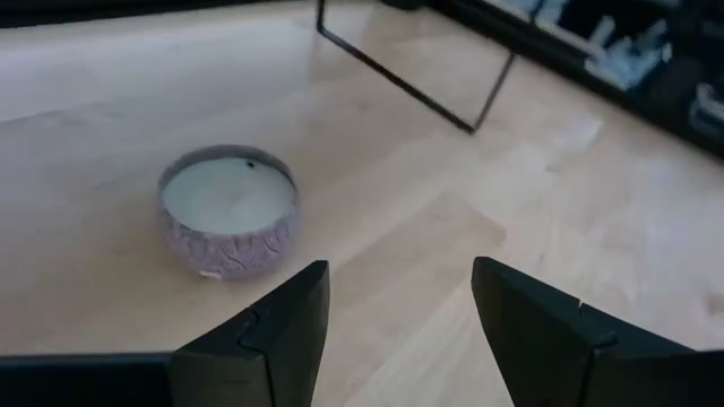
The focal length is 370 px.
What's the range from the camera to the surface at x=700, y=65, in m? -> approx. 0.352 m
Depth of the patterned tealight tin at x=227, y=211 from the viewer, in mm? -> approx. 153 mm
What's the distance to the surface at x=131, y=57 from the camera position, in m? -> approx. 0.270 m
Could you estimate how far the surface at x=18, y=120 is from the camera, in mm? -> approx. 205 mm
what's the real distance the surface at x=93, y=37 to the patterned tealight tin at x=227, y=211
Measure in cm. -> approx. 23.6 cm
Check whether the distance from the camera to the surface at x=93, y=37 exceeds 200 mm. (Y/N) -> Y
